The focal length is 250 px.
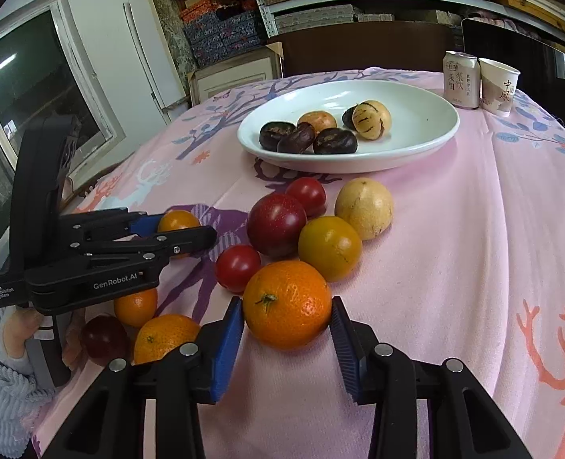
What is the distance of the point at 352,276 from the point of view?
0.470ft

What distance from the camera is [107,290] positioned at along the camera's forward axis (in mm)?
103

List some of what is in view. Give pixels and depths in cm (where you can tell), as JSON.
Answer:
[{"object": "dark red fruit", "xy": [104, 340], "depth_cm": 11.9}, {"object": "mandarin orange", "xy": [287, 304], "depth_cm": 9.8}, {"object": "yellow passion fruit", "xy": [364, 208], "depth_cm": 14.1}, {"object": "drink can", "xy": [461, 80], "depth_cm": 24.5}, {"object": "paper cup", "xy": [498, 86]}]

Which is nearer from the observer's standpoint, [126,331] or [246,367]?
[246,367]

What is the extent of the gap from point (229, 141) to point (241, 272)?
252mm

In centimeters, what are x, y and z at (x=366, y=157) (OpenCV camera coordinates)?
(6.0, -5.2, 16.4)

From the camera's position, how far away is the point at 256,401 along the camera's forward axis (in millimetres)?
104

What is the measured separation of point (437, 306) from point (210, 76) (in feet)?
5.06

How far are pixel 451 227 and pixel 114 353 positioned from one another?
0.25 meters

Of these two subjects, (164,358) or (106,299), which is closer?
(164,358)

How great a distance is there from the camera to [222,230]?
0.676 feet

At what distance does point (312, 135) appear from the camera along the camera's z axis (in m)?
0.21

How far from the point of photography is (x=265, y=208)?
15.3 centimetres

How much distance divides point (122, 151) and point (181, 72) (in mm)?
640

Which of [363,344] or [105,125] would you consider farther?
[105,125]

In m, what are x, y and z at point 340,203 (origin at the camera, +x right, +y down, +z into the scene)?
(0.036, -0.016, 0.150)

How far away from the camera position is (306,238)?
13.6 cm

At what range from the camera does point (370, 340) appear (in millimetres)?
78
